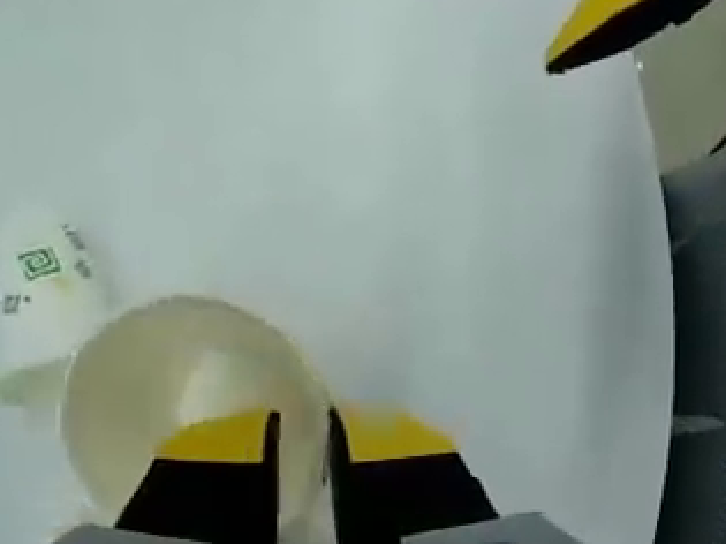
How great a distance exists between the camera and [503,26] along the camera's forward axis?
0.312 meters

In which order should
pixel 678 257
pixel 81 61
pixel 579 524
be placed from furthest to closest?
pixel 678 257
pixel 81 61
pixel 579 524

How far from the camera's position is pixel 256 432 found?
0.104 meters

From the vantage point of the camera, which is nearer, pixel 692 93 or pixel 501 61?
pixel 501 61

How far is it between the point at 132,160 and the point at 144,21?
112mm

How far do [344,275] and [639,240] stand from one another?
0.195 m

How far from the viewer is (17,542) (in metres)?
0.195

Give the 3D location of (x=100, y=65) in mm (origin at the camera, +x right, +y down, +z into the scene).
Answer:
(-175, -134, 268)

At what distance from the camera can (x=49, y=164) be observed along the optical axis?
0.815ft

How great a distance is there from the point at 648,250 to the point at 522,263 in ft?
0.326

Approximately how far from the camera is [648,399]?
0.260 metres

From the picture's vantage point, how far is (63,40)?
270 millimetres

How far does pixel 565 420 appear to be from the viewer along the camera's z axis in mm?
253

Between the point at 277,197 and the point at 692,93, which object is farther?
the point at 692,93

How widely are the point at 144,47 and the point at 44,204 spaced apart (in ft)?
0.411

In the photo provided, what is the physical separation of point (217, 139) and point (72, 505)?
0.750 ft

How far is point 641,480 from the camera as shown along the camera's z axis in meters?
0.248

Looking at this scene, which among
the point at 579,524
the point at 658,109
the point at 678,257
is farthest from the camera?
the point at 658,109

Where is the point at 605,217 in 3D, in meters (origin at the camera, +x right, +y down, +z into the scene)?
(0.156, -0.028, 0.284)

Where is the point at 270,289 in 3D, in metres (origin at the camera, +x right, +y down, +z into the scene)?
(-0.048, 0.009, 0.250)

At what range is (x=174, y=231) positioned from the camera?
250 mm

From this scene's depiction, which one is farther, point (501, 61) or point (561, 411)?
point (501, 61)

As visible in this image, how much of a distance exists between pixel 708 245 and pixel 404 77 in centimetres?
24.3
